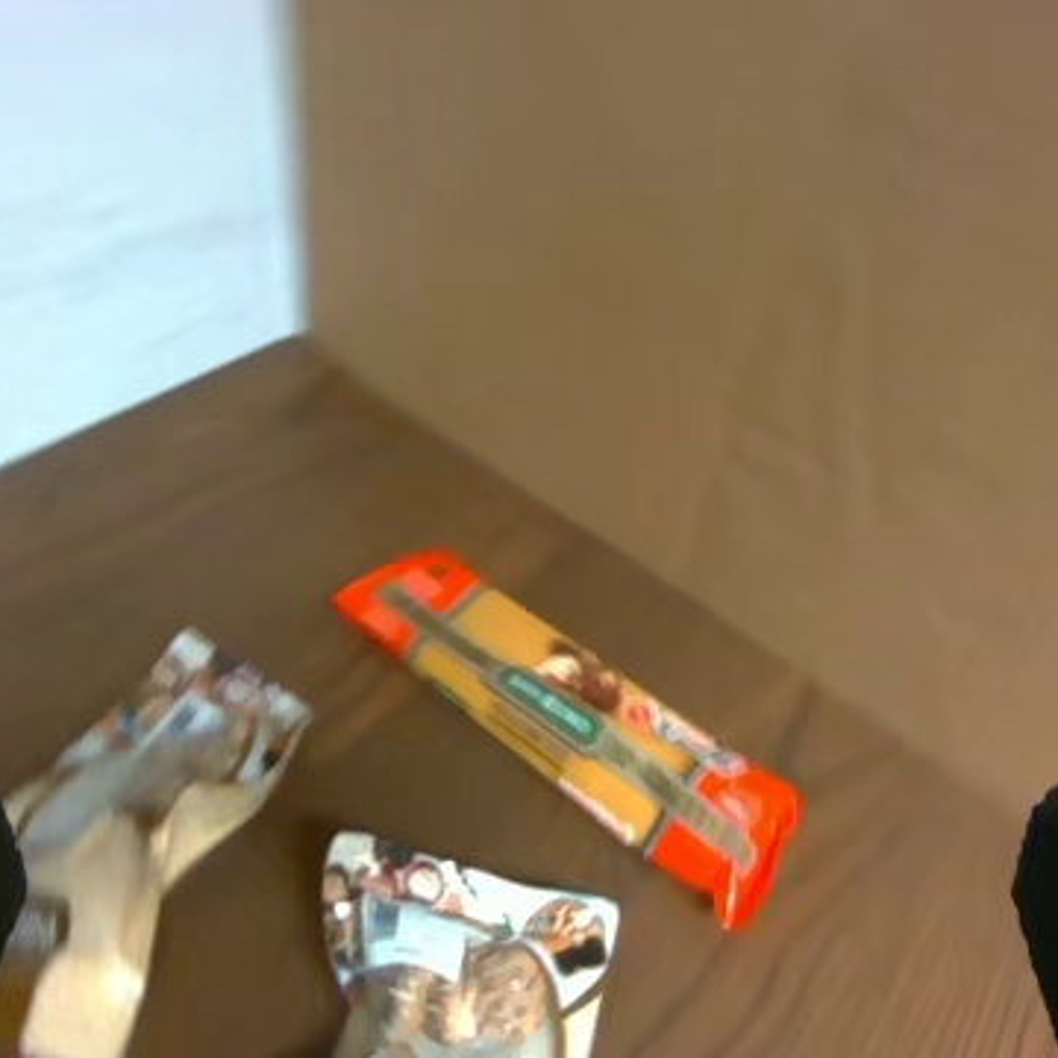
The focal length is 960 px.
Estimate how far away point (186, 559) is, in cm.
65.5
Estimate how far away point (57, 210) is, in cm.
63.0
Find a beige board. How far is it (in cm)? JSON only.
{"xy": [927, 298], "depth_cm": 45.8}
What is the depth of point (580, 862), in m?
0.53
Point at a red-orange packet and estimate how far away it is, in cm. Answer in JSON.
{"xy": [692, 806], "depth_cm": 51.8}
